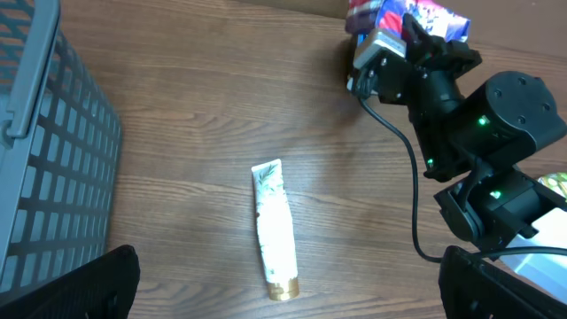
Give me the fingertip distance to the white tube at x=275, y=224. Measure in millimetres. About 355 mm straight-line.
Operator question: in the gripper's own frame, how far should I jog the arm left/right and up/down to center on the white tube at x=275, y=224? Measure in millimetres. Move 16 mm left and 212 mm down.
